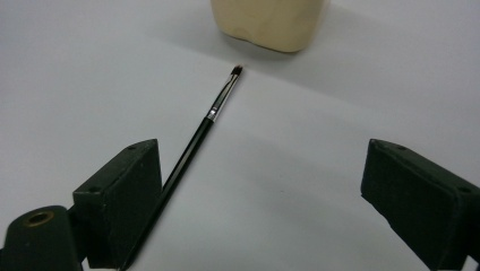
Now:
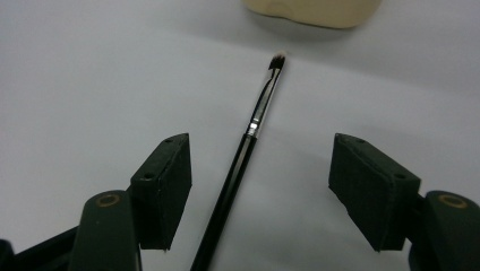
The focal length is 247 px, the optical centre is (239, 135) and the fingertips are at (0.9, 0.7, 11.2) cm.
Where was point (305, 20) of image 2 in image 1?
[261, 44]
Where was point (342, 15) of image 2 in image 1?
[285, 42]
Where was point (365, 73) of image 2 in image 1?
[300, 85]
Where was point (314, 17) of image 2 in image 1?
[266, 42]
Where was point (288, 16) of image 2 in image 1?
[249, 39]
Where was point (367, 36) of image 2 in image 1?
[306, 60]
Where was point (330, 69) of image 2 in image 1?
[275, 80]
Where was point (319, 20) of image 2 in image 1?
[271, 45]
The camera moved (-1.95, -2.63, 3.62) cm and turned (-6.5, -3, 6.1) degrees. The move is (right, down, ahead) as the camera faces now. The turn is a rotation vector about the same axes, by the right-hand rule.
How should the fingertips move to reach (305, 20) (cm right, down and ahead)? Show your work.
In image 1: (261, 44)
Lens distortion: small
Without the rotation = (261, 44) rotated by (6.5, 3, -6.1) degrees = (264, 7)
Shift in x = 264 − 305 = -41 px
Pixels from centre = 264 − 239 = 25 px
Depth = (focal length × move right − pixels from centre × move ahead) ÷ shift = (247 × (-1.95) − 25 × 3.62) ÷ (-41) = (-481.65 − 90.5) ÷ (-41) = -572.15 ÷ (-41) = 14.0 cm
Right of the camera = (x − centre x) × depth ÷ focal length = (305 − 239) × 14.0 ÷ 247 = 3.7 cm
Down from the camera = (y − centre y) × depth ÷ focal length = (20 − 135) × 14.0 ÷ 247 = -6.5 cm
Offset = (right, down, depth) − fingertips = (3.7, -6.5, 14.0) − (0.9, 0.7, 11.2) = (2.8, -7.2, 2.8) cm
Is that point where the fingertips would close? no
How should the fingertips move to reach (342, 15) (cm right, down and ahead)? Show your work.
In image 1: (285, 42)
Lens distortion: small
Without the rotation = (285, 42) rotated by (6.5, 3, -6.1) degrees = (289, 2)
Shift in x = 289 − 342 = -53 px
Pixels from centre = 289 − 239 = 50 px
Depth = (focal length × move right − pixels from centre × move ahead) ÷ shift = (247 × (-1.95) − 50 × 3.62) ÷ (-53) = (-481.65 − 181) ÷ (-53) = -662.65 ÷ (-53) = 12.5 cm
Right of the camera ≈ 5.3 cm
Down from the camera ≈ -6.2 cm
Offset = (right, down, depth) − fingertips = (5.3, -6.2, 12.5) − (0.9, 0.7, 11.2) = (4.4, -6.9, 1.3) cm
Is that point where the fingertips would close? no
